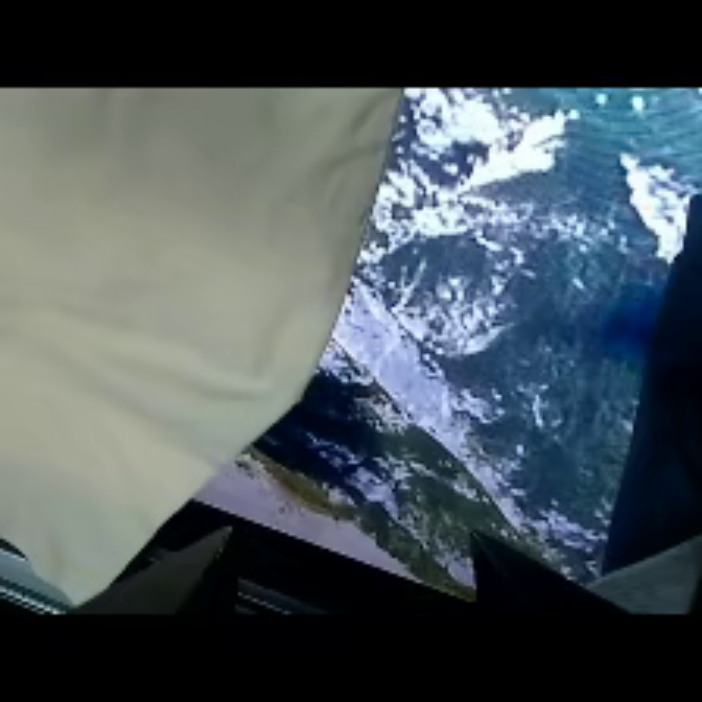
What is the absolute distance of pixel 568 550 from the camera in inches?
12.82

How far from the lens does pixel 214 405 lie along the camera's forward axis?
1.165 feet

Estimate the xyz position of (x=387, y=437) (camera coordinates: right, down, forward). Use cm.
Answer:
(3.8, 2.1, 33.4)

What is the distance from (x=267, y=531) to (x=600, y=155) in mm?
234

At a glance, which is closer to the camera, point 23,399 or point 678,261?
point 678,261

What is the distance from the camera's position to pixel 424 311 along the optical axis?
12.18 inches

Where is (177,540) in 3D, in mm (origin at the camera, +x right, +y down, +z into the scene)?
(-72, 83, 400)

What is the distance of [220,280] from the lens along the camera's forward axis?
13.16 inches

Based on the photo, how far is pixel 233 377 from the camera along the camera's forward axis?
0.344 metres

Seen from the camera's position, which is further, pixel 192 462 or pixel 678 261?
pixel 192 462

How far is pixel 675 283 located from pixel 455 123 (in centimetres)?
10.3

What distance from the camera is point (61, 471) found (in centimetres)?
39.5

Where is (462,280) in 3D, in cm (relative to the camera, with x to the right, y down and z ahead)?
(6.5, -4.6, 29.8)

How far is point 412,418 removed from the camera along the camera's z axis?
327mm

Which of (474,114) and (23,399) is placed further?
(23,399)

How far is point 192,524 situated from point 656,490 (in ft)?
0.754

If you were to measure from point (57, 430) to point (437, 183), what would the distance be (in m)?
0.236

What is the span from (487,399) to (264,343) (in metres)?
0.104

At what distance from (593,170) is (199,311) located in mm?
179

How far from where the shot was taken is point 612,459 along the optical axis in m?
0.303

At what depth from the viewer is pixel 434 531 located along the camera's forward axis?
1.125 ft
